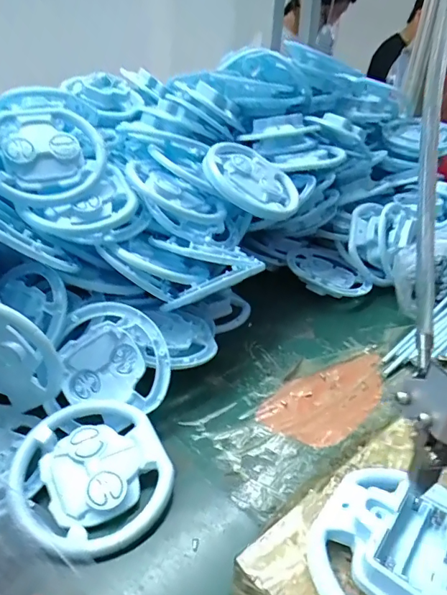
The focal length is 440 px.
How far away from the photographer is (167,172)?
42.7 centimetres

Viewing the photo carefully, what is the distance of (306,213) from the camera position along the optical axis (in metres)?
0.53

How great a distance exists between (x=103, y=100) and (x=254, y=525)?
50.1cm

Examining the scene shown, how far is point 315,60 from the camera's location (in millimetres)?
573

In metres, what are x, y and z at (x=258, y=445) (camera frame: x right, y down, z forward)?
(0.027, 0.114, 0.333)

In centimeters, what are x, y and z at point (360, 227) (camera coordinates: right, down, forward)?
(16.5, -8.4, 53.4)

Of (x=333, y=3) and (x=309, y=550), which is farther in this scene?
(x=333, y=3)

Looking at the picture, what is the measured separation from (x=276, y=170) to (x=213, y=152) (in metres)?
0.08

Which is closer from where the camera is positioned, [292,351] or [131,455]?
[131,455]

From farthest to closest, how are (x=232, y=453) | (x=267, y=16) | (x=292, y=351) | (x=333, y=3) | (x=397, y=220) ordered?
(x=333, y=3) → (x=267, y=16) → (x=397, y=220) → (x=292, y=351) → (x=232, y=453)

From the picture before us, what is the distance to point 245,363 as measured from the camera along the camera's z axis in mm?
421

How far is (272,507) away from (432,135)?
0.59 meters

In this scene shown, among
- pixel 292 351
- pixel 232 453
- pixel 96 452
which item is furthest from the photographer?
pixel 292 351

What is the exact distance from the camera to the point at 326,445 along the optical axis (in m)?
0.34

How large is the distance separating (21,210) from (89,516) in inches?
9.64

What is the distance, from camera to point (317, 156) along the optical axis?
1.721 ft

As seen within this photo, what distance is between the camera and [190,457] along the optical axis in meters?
0.32

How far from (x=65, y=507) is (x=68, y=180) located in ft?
0.86

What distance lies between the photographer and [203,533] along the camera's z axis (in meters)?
0.27

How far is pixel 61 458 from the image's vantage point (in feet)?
0.95

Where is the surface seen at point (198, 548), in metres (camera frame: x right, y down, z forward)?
(-0.015, 0.153, 0.259)

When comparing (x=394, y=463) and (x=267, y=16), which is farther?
(x=267, y=16)

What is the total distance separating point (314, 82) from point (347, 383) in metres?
0.41
